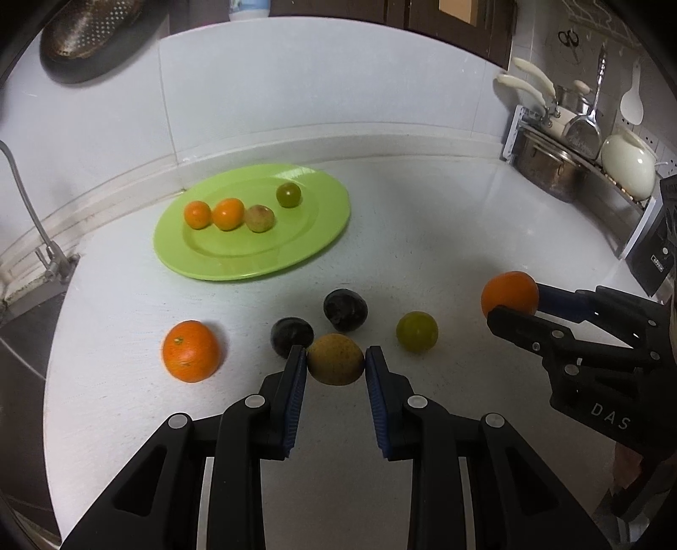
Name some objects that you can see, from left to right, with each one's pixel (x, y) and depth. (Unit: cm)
black plum: [287, 332]; 15.6 cm
green round fruit: [288, 194]; 26.5 cm
green plate: [298, 233]; 24.3 cm
black plum: [346, 311]; 16.9 cm
green round fruit: [416, 331]; 16.1 cm

